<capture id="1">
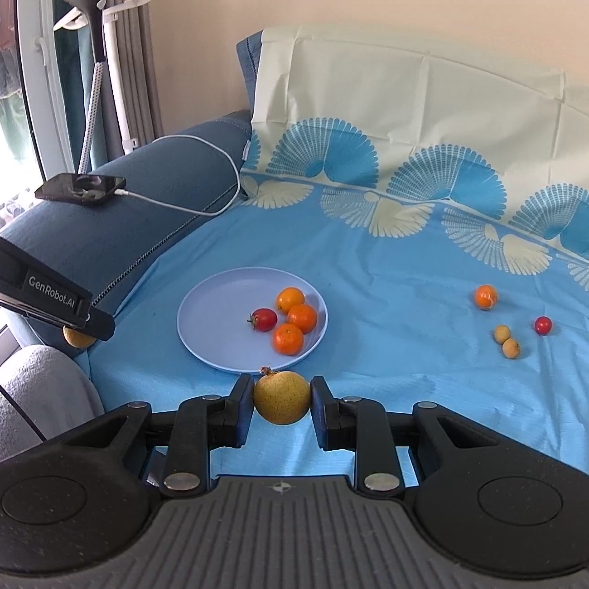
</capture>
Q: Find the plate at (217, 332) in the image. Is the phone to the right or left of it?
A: Left
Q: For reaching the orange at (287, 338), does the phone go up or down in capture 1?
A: Down
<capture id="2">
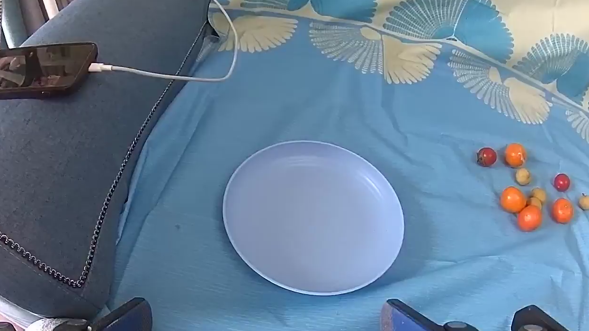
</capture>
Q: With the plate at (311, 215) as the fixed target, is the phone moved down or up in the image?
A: Down
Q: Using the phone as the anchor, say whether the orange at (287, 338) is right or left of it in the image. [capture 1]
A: Right
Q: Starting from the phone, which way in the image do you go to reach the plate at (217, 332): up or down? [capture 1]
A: Down
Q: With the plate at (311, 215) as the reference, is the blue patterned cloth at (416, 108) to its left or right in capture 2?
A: Right
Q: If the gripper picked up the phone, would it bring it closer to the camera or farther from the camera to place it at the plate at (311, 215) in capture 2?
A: Farther
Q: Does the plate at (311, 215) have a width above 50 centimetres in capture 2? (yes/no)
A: No
